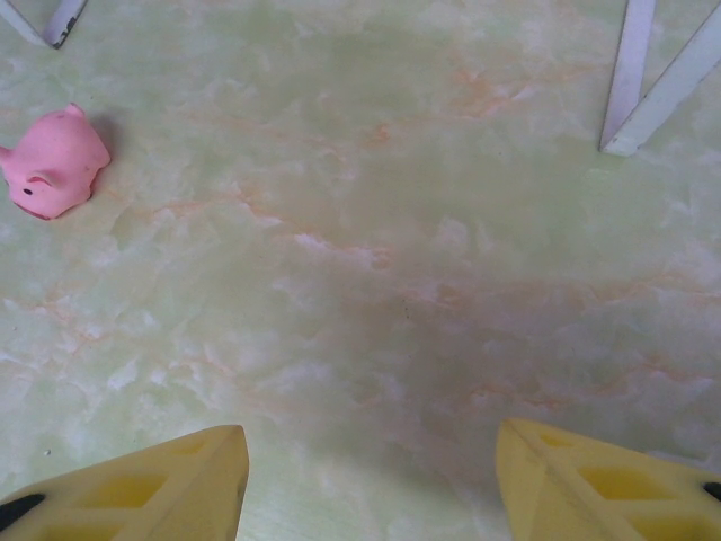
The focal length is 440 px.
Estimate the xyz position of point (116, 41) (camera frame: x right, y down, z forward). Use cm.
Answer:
(-12.8, -11.9, 22.5)

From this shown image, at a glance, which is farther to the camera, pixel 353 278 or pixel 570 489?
pixel 353 278

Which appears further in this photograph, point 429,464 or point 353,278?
point 353,278

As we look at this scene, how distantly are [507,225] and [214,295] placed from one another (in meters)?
0.125

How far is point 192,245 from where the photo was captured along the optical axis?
0.621 feet

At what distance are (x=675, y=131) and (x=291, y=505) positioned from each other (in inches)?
8.62

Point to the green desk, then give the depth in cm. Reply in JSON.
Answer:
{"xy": [372, 225], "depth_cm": 18.6}

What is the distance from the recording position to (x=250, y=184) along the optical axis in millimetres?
196

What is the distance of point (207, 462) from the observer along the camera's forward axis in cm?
7.4

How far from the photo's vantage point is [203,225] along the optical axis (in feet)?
0.629

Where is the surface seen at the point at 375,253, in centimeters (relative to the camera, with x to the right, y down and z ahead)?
(0.5, -0.8, 18.2)

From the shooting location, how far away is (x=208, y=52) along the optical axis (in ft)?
0.717

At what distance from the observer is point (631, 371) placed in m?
0.162

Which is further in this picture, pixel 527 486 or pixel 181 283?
pixel 181 283

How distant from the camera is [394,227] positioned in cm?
18.5

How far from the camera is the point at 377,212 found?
18.7 cm

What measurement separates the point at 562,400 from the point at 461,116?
0.127 metres
